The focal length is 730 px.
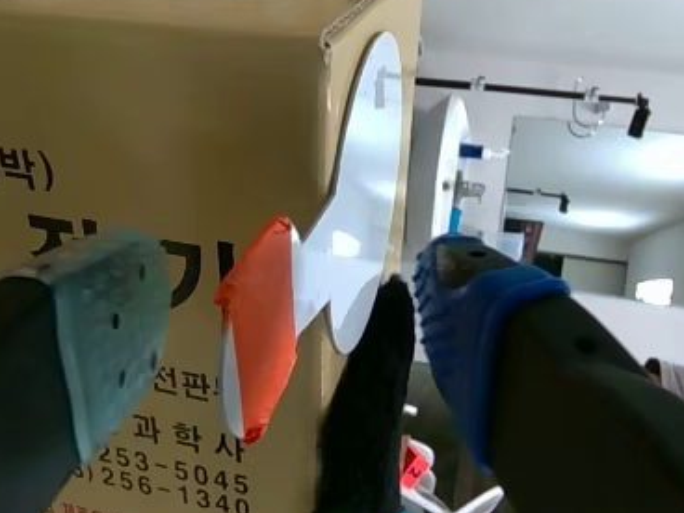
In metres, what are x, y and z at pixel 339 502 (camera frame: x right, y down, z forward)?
(-0.001, 0.054, 0.161)

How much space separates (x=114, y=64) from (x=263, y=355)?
5.6cm

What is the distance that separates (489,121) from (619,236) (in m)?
0.648

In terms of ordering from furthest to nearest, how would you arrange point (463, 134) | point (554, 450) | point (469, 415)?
point (463, 134) → point (469, 415) → point (554, 450)

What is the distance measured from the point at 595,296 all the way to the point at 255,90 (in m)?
2.545

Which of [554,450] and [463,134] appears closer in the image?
[554,450]

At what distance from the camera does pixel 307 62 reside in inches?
4.55

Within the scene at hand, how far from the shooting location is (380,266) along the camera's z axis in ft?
0.600

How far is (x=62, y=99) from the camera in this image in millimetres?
130

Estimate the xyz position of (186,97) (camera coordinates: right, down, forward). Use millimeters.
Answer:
(-26, -27, 123)

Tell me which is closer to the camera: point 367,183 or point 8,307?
point 8,307

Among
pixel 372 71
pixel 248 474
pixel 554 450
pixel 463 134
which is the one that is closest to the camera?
pixel 554 450

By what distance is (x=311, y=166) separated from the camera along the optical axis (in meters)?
0.124

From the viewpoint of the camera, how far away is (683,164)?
2487mm

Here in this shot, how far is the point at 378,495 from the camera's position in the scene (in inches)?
6.61

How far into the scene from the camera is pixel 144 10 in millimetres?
124

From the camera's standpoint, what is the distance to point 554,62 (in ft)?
8.137

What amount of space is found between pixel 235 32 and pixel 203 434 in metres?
0.090

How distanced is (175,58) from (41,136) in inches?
1.32

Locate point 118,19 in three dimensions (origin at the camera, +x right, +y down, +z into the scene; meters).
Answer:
(-0.037, -0.040, 0.121)

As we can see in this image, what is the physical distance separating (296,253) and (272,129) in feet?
0.070

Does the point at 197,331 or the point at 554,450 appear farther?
the point at 197,331

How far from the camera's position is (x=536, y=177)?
2.688 meters
